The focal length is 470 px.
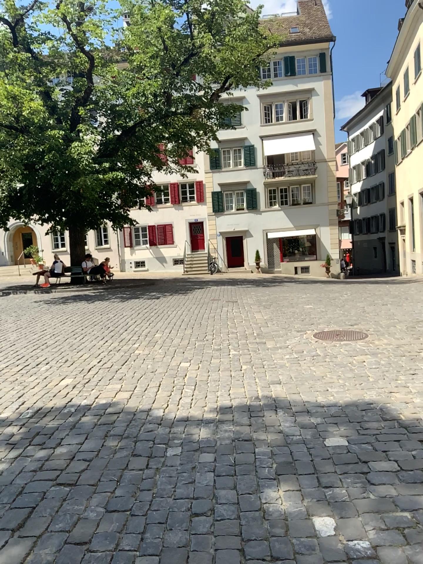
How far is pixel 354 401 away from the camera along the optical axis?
420 cm

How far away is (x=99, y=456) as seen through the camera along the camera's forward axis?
11.2ft

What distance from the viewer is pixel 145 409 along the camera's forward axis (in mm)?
4320

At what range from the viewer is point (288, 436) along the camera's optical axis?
11.8 feet

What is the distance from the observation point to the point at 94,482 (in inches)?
120

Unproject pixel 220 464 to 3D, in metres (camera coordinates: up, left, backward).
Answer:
(-1.25, -0.05, -3.19)

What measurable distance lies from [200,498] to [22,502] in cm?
108

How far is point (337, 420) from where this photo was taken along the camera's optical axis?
12.5 feet

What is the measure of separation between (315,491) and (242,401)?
1.62m

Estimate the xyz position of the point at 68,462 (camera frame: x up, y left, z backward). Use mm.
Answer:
(-1294, 1023, -3350)

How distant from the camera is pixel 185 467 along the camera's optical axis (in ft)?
10.4

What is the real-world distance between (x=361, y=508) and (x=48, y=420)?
9.11 ft

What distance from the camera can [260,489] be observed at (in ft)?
9.40

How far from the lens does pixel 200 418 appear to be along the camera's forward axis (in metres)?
4.03

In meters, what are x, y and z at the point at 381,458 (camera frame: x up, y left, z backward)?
(-1.19, -1.13, -3.15)
